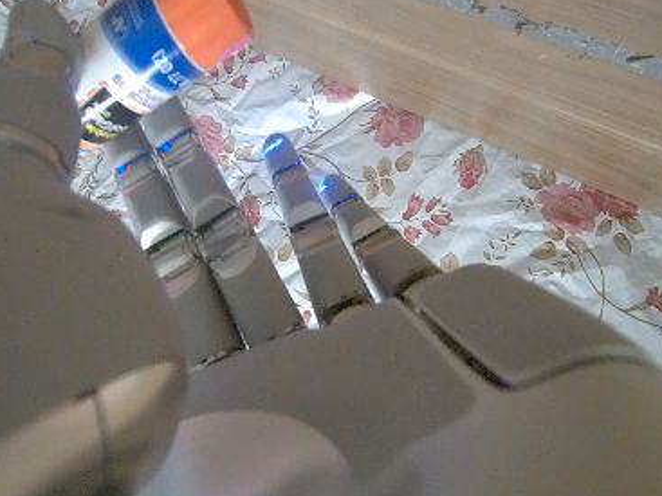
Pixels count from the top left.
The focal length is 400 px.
I'm trying to figure out if the spot at pixel (585, 42) or the spot at pixel (468, 109) is closer to the camera. Which? spot at pixel (585, 42)
Which is the far one, the spot at pixel (432, 83) or the spot at pixel (493, 157)? spot at pixel (493, 157)
Can you tell me which is farther away, the spot at pixel (397, 4) or the spot at pixel (365, 87)? spot at pixel (365, 87)
Distance between the spot at pixel (585, 42) and the spot at pixel (287, 116) please
Report lengths in inches. Number only. 13.8
Looking at this photo, what's the depth of the spot at pixel (287, 116) in inches? Number only. 20.6
